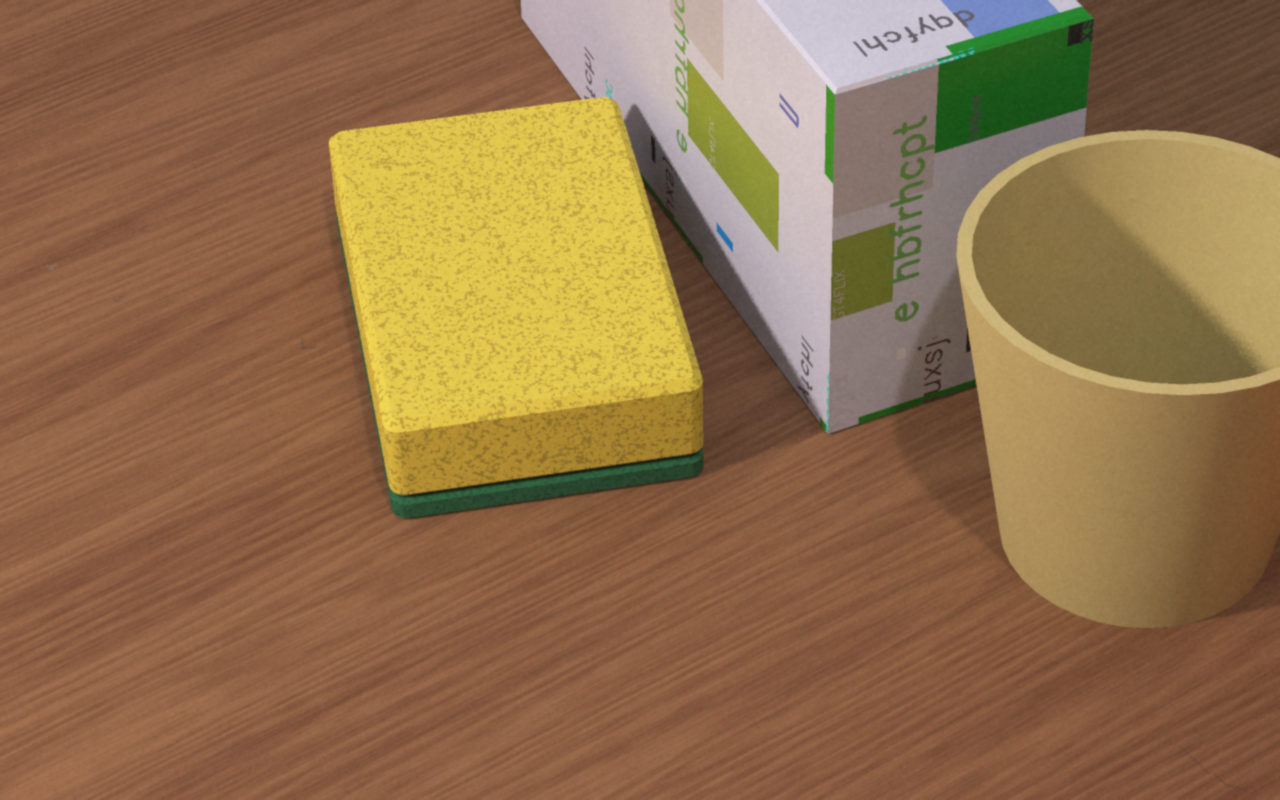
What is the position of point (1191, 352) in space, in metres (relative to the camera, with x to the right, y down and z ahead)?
(0.118, -0.010, 0.711)

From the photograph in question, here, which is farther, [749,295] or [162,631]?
[749,295]

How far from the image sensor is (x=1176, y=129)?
0.81 m

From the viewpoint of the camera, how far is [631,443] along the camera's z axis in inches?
28.09

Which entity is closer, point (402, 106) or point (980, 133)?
point (980, 133)

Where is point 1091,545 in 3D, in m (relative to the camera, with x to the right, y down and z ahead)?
(0.091, 0.029, 0.671)

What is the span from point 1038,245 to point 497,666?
0.14m

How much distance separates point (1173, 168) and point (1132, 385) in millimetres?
77

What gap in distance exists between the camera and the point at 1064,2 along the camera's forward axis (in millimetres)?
691

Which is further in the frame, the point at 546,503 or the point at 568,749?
the point at 546,503

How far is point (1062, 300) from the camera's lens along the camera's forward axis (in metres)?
0.70

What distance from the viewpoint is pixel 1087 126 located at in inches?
32.08

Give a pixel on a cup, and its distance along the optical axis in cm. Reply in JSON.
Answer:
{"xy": [1143, 305], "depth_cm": 70.8}

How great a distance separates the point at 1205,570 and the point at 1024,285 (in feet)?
0.23

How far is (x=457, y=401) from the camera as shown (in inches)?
27.68

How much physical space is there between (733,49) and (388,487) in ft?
0.40

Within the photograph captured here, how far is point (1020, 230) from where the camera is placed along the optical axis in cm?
68.6

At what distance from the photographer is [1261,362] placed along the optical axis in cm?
69.9
